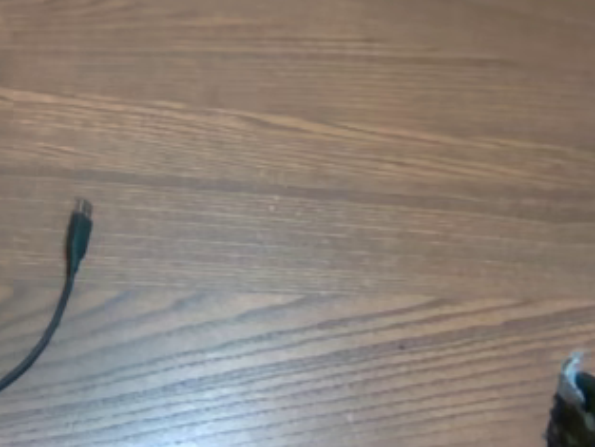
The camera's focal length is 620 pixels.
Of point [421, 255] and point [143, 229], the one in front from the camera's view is point [143, 229].
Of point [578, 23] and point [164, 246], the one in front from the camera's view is point [164, 246].
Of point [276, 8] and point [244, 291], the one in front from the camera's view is point [244, 291].
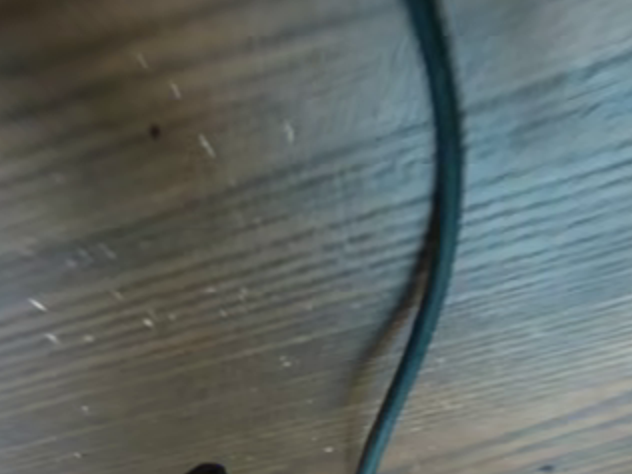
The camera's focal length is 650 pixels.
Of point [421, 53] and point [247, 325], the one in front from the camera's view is point [421, 53].
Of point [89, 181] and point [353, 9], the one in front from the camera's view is point [353, 9].
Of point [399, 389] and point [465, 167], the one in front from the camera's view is point [465, 167].
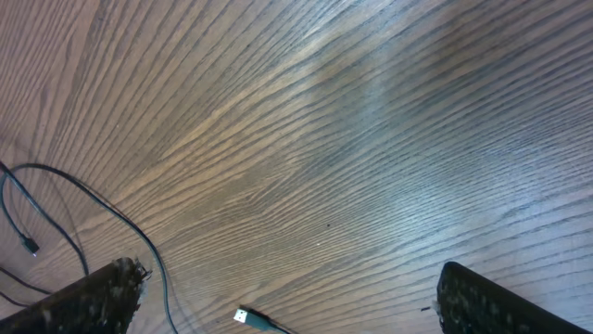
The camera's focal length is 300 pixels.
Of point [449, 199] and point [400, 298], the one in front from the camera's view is point [449, 199].
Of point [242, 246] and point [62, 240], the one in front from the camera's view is point [242, 246].
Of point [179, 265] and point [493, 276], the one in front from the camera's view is point [493, 276].
